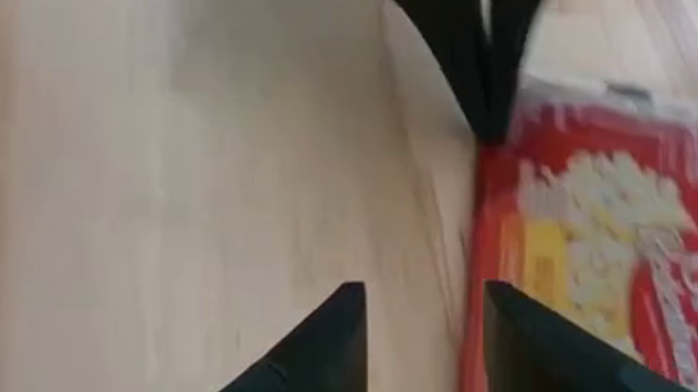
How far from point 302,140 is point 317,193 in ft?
0.065

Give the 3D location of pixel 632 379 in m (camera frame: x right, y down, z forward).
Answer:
(0.032, 0.021, 0.068)

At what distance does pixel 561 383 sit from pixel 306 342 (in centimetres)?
3.2

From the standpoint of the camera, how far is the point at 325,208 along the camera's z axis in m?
0.196

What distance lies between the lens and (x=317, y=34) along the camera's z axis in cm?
22.4

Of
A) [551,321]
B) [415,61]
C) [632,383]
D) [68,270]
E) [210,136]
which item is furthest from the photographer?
[415,61]

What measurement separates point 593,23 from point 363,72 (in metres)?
0.105

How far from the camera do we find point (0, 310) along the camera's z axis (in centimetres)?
16.7

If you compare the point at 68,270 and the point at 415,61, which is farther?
the point at 415,61

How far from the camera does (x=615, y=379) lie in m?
0.068

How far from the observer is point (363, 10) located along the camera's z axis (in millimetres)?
233

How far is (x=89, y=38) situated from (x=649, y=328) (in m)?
0.203

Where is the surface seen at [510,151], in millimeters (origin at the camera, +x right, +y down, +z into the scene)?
(56, -15, 210)

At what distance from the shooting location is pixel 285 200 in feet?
0.639

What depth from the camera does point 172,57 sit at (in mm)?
210

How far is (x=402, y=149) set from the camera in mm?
210

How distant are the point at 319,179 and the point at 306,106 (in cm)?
2.8

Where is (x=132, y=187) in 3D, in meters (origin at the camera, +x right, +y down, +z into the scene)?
(-0.065, -0.003, 0.188)

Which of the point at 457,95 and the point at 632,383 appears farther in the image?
the point at 457,95

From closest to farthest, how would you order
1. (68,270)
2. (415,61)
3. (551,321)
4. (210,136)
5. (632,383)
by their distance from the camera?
1. (632,383)
2. (551,321)
3. (68,270)
4. (210,136)
5. (415,61)

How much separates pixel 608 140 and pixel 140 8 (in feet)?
0.562

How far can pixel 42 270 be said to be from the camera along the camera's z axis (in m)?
0.174
